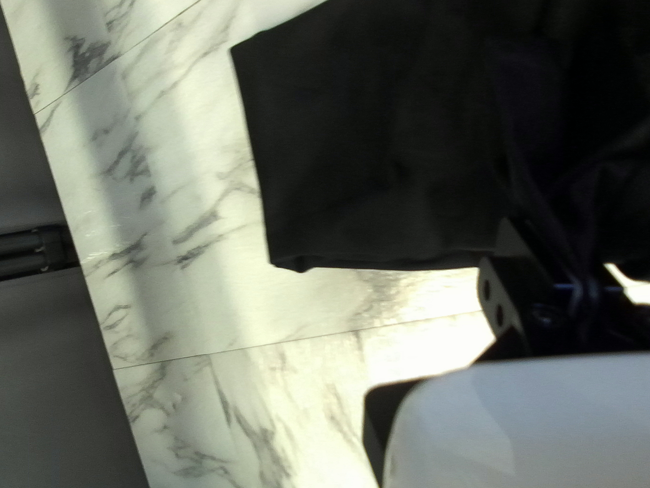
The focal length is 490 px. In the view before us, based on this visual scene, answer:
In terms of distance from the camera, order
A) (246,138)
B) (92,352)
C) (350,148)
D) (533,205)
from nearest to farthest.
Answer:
1. (533,205)
2. (350,148)
3. (246,138)
4. (92,352)

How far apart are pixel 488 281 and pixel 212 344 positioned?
388 millimetres

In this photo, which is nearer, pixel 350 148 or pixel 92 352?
pixel 350 148

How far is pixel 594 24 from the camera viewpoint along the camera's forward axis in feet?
0.553

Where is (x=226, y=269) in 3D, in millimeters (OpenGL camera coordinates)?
(-92, -25, -460)

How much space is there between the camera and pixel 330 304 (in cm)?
40.8

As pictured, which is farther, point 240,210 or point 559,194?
point 240,210

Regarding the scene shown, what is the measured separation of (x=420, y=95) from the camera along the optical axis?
315mm

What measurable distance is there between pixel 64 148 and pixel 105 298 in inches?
6.84

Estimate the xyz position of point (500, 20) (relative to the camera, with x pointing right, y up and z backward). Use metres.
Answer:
(0.100, 0.127, -0.279)

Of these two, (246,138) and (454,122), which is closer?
(454,122)

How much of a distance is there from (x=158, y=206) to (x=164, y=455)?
0.929 ft

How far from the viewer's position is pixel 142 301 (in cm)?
52.6

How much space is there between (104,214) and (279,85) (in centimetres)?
27.1

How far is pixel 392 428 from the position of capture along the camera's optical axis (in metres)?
0.077

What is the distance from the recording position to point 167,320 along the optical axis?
20.15 inches

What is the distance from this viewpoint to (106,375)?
584 mm

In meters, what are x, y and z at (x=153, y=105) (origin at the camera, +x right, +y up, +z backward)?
(-0.165, 0.133, -0.474)

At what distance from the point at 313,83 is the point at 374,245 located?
0.129 m

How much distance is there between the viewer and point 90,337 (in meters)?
0.584

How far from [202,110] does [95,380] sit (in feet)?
1.149

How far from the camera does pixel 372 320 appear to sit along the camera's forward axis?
1.281 ft

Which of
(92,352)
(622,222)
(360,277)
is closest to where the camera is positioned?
(622,222)
